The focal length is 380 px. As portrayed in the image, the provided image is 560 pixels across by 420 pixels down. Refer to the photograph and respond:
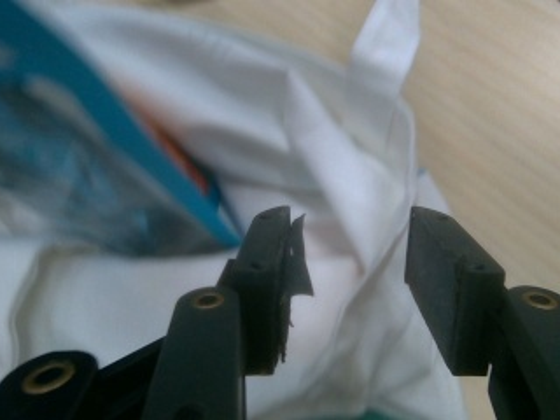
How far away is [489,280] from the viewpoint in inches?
2.68

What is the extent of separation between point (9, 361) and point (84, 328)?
3.4 centimetres

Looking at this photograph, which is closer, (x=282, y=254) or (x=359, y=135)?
(x=282, y=254)

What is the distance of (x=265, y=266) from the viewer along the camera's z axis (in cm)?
7.5

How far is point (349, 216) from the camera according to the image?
0.18 metres

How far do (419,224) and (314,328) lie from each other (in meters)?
0.10

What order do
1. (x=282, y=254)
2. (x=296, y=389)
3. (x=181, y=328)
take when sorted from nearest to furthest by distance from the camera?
(x=181, y=328) < (x=282, y=254) < (x=296, y=389)

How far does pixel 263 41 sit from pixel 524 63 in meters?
0.17

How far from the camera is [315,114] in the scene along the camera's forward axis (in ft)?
0.62

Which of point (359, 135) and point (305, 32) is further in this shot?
point (305, 32)

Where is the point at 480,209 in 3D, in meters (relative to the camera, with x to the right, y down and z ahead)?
(0.108, -0.001, 0.195)

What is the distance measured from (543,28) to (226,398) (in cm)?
28.7

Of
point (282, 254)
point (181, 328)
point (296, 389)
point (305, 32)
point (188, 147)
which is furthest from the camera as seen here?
point (305, 32)

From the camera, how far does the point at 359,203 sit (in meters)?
0.18

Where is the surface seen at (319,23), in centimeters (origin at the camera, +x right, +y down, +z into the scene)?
(2.8, -13.2, 26.6)

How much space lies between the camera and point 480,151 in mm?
206

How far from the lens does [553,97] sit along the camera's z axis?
209mm

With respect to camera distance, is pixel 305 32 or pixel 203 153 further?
pixel 305 32

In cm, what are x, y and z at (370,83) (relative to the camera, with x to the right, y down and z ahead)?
(5.4, -7.6, 22.2)

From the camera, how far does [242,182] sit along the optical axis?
20.9 cm

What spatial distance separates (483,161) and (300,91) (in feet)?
0.36

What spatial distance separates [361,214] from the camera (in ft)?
0.58

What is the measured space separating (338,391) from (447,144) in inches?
5.74
